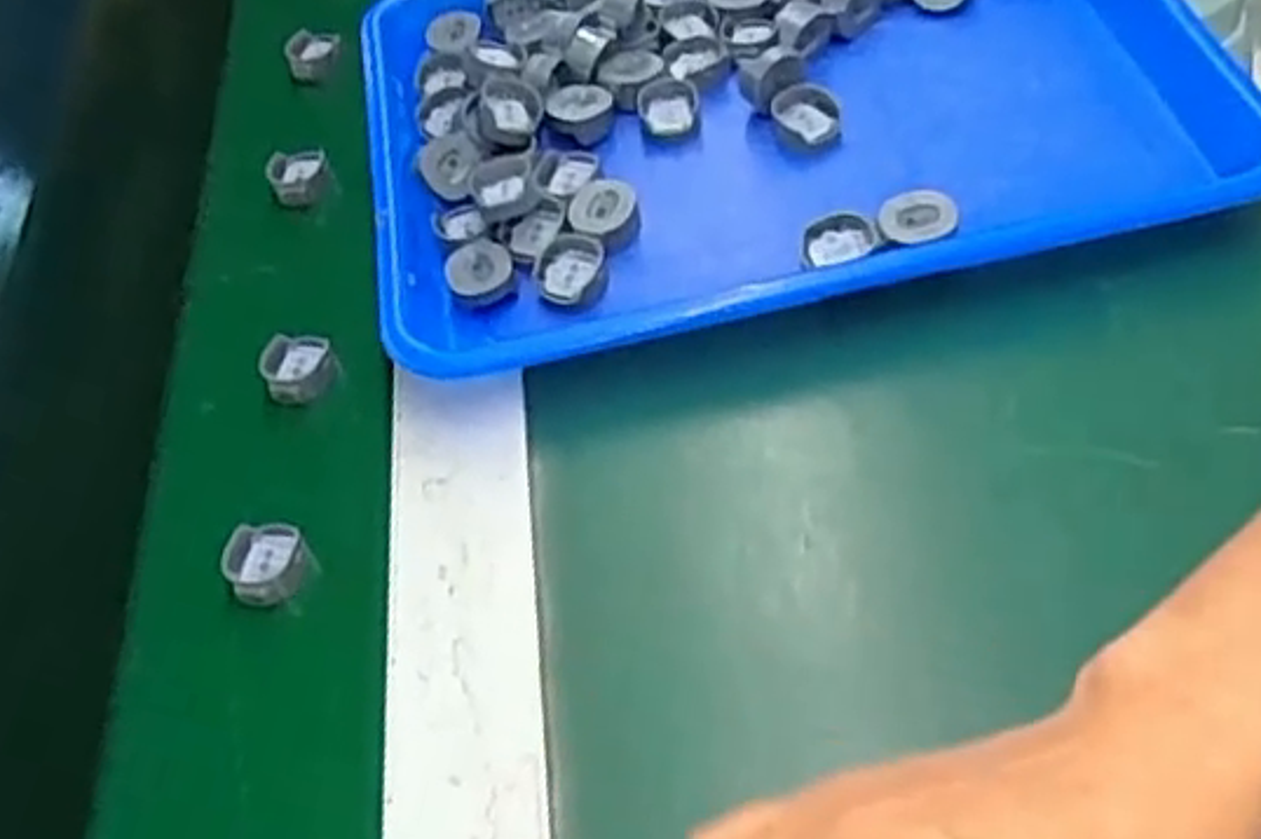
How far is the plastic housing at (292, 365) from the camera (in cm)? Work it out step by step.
Edge pixels: (258, 369), (337, 369)
Physical size ≈ 3.1 cm
Apparent size = 337 − 258 = 79 px
Focal length ≈ 1330 px
Depth = focal length × physical size ÷ apparent size = 1330 × 3.1 ÷ 79 = 52.2 cm
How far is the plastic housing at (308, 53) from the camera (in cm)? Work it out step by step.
Edge pixels: (283, 52), (339, 52)
Physical size ≈ 2.8 cm
Apparent size = 339 − 283 = 56 px
Depth = focal length × physical size ÷ apparent size = 1330 × 2.8 ÷ 56 = 66.5 cm
